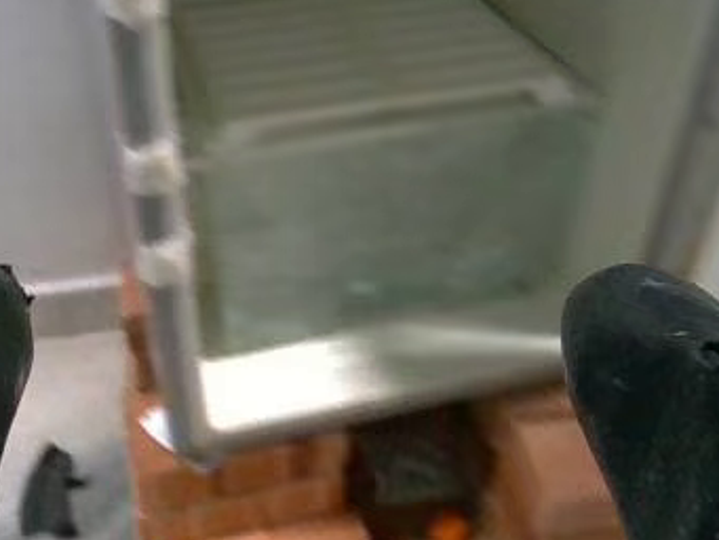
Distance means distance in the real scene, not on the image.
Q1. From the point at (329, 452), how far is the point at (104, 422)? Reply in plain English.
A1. Straight-line distance, the point at (329, 452) to the point at (104, 422): 34 centimetres.

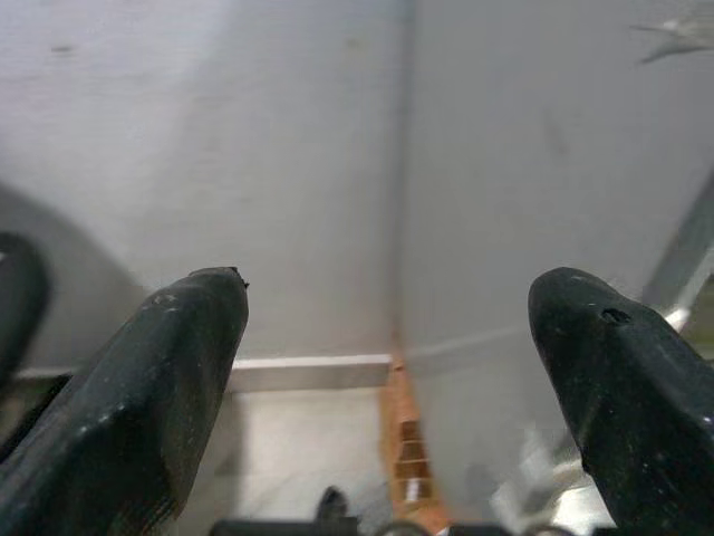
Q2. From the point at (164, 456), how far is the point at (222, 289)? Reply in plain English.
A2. Straight-line distance, the point at (164, 456) to the point at (222, 289): 3 centimetres.

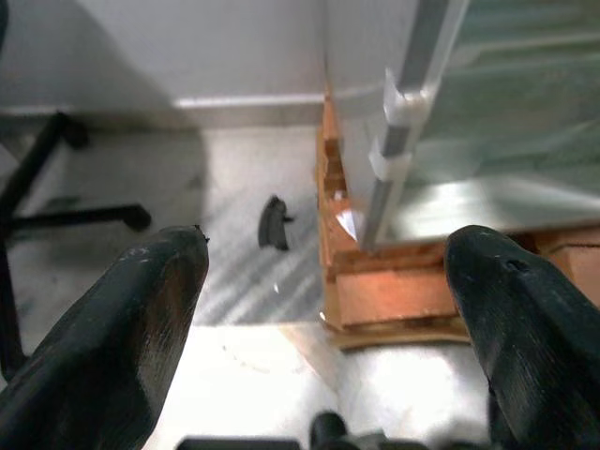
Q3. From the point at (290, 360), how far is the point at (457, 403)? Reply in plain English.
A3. Straight-line distance, the point at (290, 360) to the point at (457, 403): 30 centimetres.

